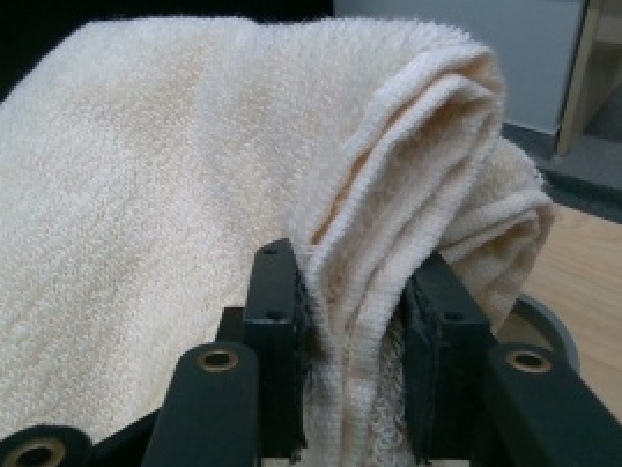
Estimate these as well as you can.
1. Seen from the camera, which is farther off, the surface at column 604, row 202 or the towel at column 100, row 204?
The surface at column 604, row 202
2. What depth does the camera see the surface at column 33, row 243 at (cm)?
14.5 cm
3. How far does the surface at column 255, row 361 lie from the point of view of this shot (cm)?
7.1 cm
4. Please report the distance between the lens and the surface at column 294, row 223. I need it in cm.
11.0 cm
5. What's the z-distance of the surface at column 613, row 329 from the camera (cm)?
31.1 cm
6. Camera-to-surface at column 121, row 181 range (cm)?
16.0 cm
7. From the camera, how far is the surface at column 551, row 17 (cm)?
118.3 cm
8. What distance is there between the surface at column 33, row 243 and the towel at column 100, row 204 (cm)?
2.2 cm
